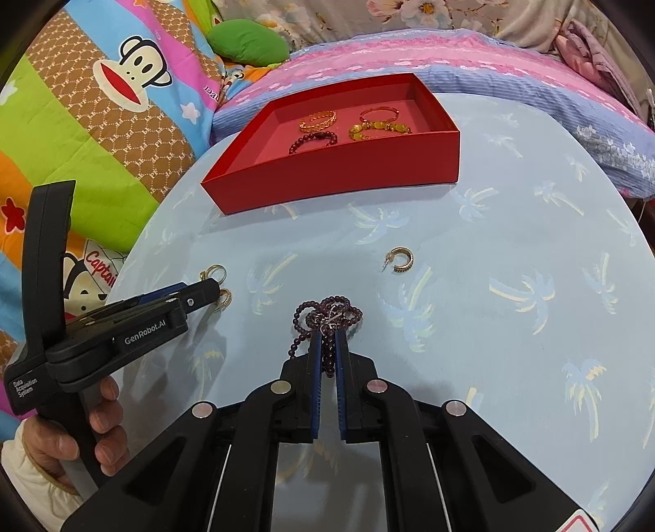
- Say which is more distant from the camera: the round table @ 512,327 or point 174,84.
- It would be point 174,84.
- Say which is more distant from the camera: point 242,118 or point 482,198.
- It would be point 242,118.
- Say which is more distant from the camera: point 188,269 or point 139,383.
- It would be point 188,269.
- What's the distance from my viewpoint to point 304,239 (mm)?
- That's 203 millimeters.
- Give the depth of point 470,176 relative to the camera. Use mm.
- It's 190 millimeters away.
